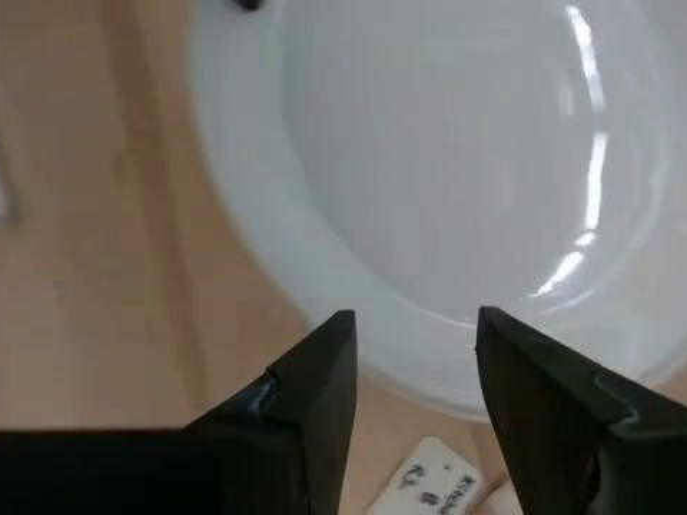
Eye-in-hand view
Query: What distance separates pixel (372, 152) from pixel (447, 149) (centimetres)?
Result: 3.4 centimetres.
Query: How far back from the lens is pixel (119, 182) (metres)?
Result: 0.209 metres.
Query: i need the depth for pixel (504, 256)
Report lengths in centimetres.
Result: 20.5 centimetres.
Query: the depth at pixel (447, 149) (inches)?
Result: 8.2 inches.
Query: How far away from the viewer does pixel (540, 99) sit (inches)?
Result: 8.4 inches.
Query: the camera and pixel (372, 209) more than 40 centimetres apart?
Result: No.
